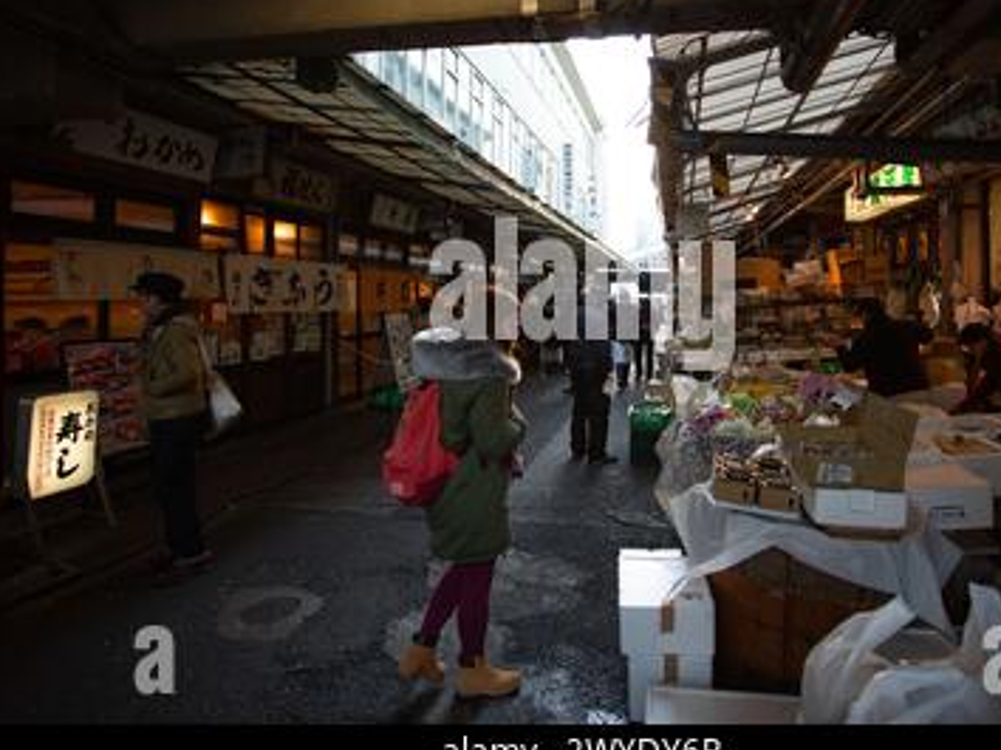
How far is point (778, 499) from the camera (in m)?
3.902
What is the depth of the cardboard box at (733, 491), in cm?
397.1
